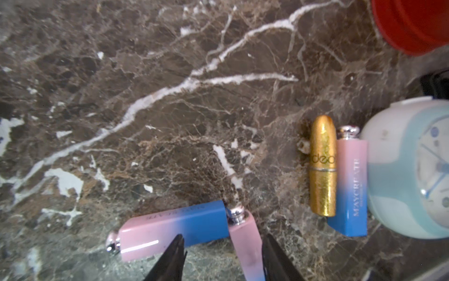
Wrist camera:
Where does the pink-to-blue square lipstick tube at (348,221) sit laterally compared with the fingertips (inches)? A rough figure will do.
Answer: 4 in to the right, roughly.
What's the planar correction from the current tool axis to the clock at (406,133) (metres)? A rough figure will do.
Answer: Shift 0.13 m to the right and 0.04 m up.
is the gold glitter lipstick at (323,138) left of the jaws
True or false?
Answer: False
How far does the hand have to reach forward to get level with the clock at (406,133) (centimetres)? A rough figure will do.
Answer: It's 4 cm.
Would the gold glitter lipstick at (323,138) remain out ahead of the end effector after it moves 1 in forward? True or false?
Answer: True
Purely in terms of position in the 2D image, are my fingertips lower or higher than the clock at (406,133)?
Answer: In the 2D image, the fingertips appear lower than the clock at (406,133).
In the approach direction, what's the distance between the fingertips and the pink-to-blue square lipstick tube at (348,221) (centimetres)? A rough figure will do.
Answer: Approximately 2 cm.
